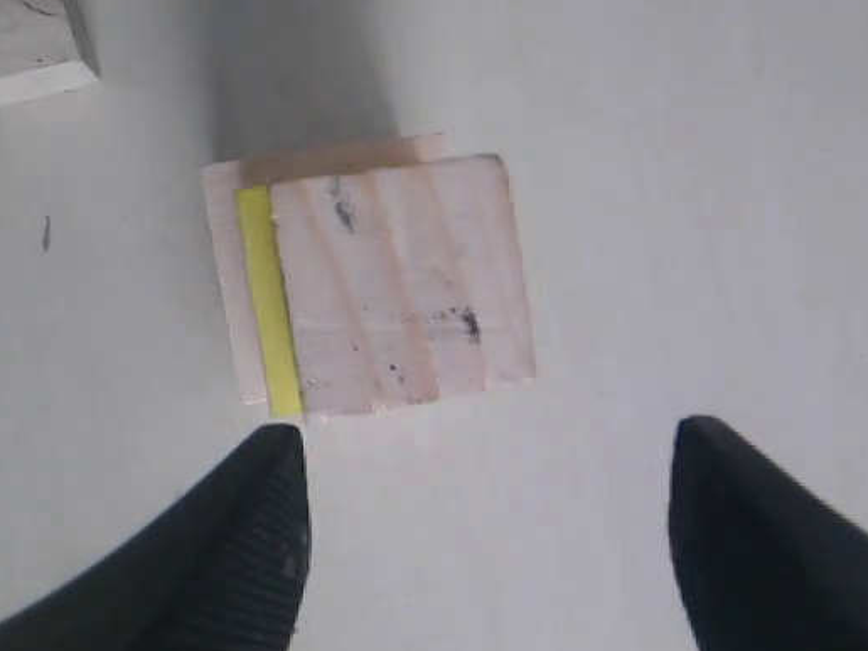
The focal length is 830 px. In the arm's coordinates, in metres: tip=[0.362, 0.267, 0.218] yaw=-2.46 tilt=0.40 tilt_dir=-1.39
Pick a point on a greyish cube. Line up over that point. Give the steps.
Greyish cube: pixel (401, 284)
Spot straight below the gripper: (427, 405)
Gap right in the picture ≈ -0.006 m
Gap up in the picture ≈ 0.026 m
Picture right, in the arm's axes = (cos(yaw), sin(yaw)) = (cos(-2.46), sin(-2.46)) = (-0.777, -0.630)
Picture up, in the arm's axes = (-sin(yaw), cos(yaw)) = (0.630, -0.777)
Move = gap right × picture right + gap up × picture up = -0.006 × (-0.777, -0.630) + 0.026 × (0.630, -0.777) = (0.021, -0.016) m
New position = tip + move = (0.362, 0.267) + (0.021, -0.016) = (0.383, 0.251) m
Length of the move = √(0.021² + (-0.016)²) = 0.026 m
Lined up before the move (within 0.02 m)? 0.026 ≥ 0.02, so no
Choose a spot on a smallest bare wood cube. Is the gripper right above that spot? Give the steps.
Smallest bare wood cube: pixel (12, 27)
Spot straight below the gripper: (427, 405)
Gap right in the picture ≈ -0.129 m
Gap up in the picture ≈ 0.110 m
Picture right, in the arm's axes = (cos(yaw), sin(yaw)) = (cos(-2.46), sin(-2.46)) = (-0.777, -0.630)
Picture up, in the arm's axes = (-sin(yaw), cos(yaw)) = (0.630, -0.777)
Move = gap right × picture right + gap up × picture up = -0.129 × (-0.777, -0.630) + 0.110 × (0.630, -0.777) = (0.170, -0.004) m
New position = tip + move = (0.362, 0.267) + (0.170, -0.004) = (0.532, 0.263) m
Length of the move = √(0.170² + (-0.004)²) = 0.170 m
Lined up (within 0.02 m)? 0.170 ≥ 0.02, so no
